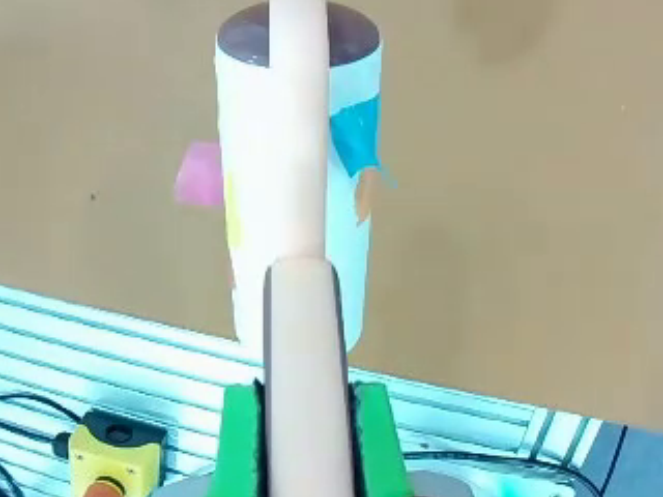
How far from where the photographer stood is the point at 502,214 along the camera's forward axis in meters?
0.411

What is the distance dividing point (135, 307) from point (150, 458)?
150mm

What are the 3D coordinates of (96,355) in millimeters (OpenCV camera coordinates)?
(-184, 83, 565)

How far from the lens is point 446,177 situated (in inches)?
16.04

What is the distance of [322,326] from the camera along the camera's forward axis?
15.1 centimetres

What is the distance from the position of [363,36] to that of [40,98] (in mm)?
312

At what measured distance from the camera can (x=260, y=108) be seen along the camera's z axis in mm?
162

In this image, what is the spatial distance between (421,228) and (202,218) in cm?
13.0

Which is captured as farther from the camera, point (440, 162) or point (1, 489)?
point (1, 489)

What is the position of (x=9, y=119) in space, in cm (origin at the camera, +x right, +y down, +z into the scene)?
(-20.1, -8.2, 43.7)

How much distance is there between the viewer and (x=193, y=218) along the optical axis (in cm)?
44.4

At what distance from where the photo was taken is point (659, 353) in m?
0.431

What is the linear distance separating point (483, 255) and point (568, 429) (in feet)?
0.619

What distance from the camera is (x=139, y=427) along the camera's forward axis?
575mm

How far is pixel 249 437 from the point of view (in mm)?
134

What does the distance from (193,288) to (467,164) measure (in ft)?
0.608

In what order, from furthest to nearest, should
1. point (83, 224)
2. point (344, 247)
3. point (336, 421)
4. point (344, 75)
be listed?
1. point (83, 224)
2. point (344, 247)
3. point (344, 75)
4. point (336, 421)

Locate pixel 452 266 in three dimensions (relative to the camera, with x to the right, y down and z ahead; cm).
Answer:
(7.0, 1.0, 43.0)

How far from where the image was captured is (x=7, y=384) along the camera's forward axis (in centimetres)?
59.8

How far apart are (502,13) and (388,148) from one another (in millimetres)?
95

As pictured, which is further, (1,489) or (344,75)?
(1,489)

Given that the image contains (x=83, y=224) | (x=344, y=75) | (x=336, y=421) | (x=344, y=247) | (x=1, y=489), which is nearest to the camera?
(x=336, y=421)

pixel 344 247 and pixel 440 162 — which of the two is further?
pixel 440 162
